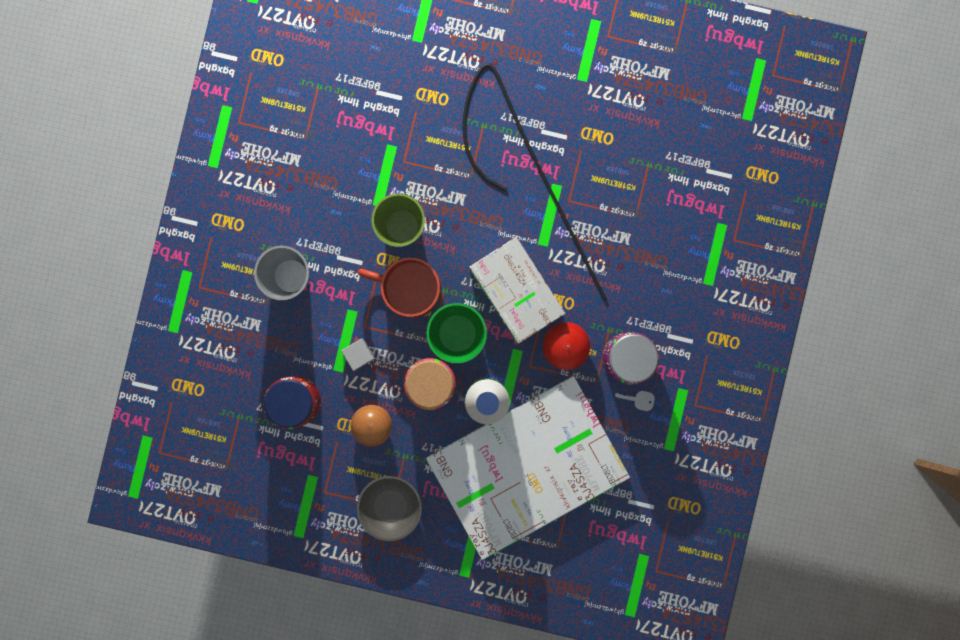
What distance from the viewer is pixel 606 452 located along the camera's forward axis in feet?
7.124

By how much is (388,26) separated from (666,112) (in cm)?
40.5

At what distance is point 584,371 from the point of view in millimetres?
2201

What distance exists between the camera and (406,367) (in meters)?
2.201

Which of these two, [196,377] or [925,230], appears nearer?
[196,377]

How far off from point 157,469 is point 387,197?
50.2 cm

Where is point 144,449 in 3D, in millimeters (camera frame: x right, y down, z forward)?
(-465, 179, 2199)

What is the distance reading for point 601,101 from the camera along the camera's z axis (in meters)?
2.207

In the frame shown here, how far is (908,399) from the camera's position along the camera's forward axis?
314.9cm

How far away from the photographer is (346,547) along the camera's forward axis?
2.198m

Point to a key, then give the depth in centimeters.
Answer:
(640, 400), 219.7 centimeters

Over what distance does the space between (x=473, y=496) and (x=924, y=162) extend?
144.1cm

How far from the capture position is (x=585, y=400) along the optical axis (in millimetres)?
2172

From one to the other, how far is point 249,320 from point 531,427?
1.371 feet

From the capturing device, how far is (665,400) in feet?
7.220

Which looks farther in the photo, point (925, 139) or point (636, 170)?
point (925, 139)

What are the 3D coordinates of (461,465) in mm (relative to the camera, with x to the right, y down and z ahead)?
(-25, 199, 2171)

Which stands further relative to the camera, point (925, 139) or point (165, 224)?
point (925, 139)
